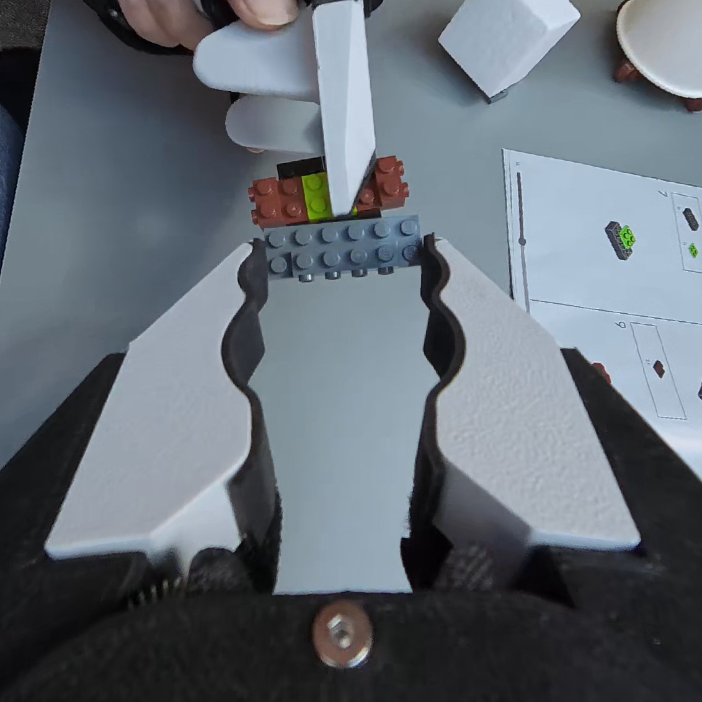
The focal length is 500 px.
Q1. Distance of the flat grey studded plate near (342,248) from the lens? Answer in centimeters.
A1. 15.0 cm

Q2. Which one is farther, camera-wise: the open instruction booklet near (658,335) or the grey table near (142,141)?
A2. the open instruction booklet

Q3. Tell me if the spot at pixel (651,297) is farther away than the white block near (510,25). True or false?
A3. true

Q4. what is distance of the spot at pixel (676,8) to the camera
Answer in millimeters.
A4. 280 mm

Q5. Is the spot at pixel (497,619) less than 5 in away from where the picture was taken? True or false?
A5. true

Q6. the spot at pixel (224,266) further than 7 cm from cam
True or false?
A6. true

